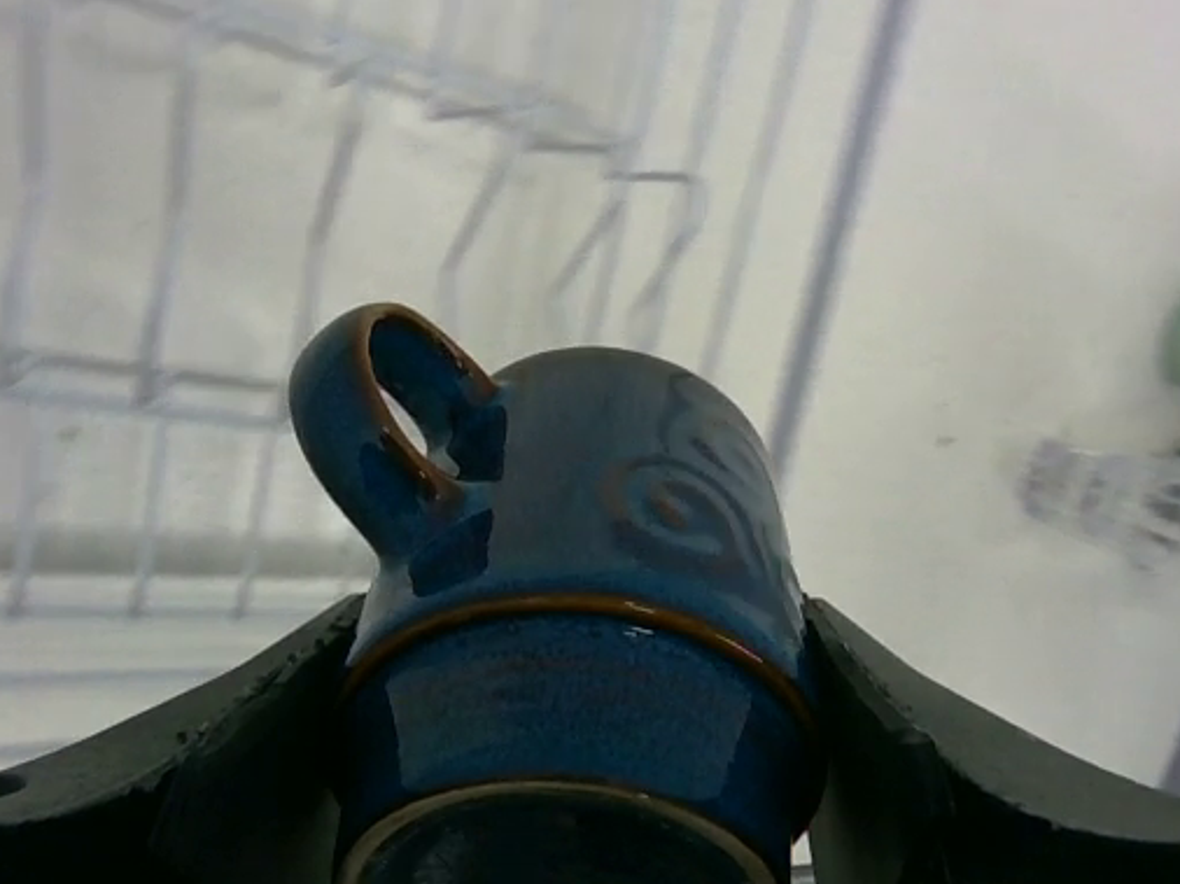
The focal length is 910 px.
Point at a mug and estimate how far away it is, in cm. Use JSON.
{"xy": [567, 621], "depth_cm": 10.3}
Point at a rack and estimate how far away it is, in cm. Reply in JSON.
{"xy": [334, 225], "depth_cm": 28.4}
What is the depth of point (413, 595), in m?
0.107
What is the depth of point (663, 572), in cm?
10.8
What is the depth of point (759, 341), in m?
0.392
